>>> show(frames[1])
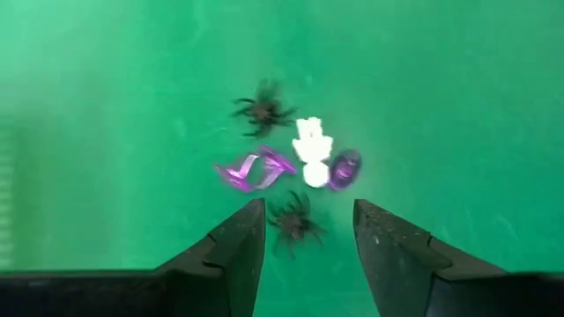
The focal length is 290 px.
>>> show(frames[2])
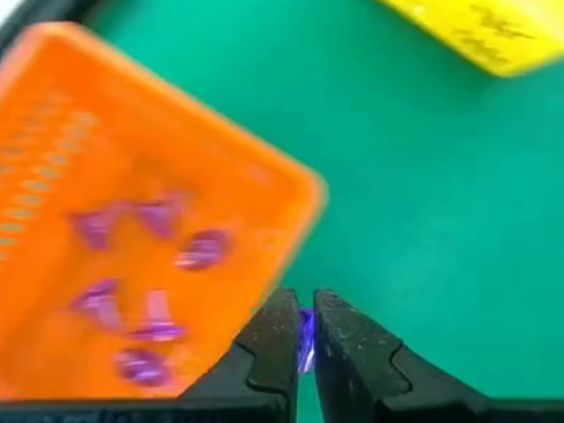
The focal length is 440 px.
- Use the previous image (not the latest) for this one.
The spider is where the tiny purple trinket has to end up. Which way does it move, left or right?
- left
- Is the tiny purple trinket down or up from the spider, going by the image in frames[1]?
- down
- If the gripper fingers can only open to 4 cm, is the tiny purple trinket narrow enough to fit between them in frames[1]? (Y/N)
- Y
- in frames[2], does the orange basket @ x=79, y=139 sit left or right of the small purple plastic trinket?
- left
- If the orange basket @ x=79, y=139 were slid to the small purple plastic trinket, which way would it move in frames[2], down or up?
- down
